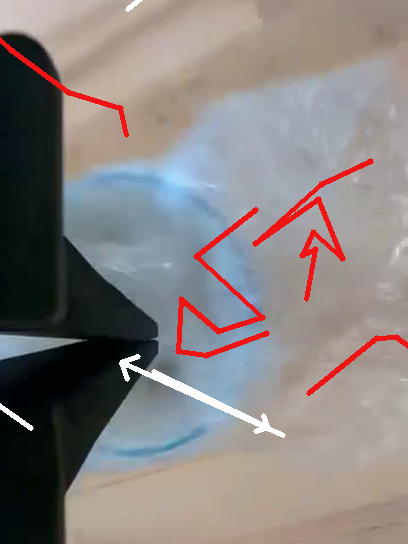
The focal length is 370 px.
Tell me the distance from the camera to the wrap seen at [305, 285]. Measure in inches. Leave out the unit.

7.8

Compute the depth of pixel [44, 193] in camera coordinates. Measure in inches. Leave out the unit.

1.4

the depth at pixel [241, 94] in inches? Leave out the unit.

8.2

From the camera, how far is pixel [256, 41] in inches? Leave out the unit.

8.2

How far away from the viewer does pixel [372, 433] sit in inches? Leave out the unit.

7.4

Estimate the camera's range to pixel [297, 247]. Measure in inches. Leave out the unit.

7.8

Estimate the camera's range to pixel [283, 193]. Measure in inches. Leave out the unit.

7.9

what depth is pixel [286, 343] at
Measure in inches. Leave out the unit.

7.8

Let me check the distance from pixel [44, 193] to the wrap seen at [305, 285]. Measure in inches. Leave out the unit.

7.0

